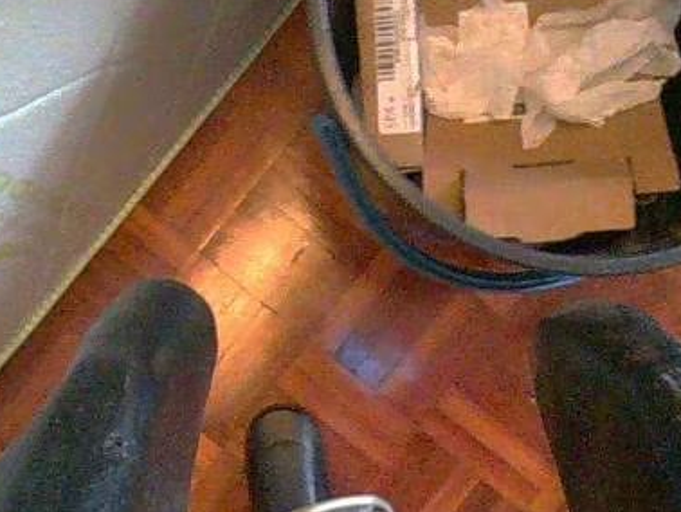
Input: What's the z-distance of the spot at pixel (454, 384) from the camera? A rough figure will do. Reply in plain English.
Output: Close to 64 centimeters.
Input: What's the z-distance of the spot at pixel (211, 498) from the camera? A rough figure will do. Reply in plain English.
Output: Close to 63 centimeters.
Input: What's the z-distance of the spot at pixel (526, 484) from the camera? A rough figure will do. Reply in plain English.
Output: Close to 63 centimeters.
Input: What's the z-distance of the spot at pixel (254, 244) from the camera? A rough figure will do. Reply in plain English.
Output: Close to 64 centimeters.
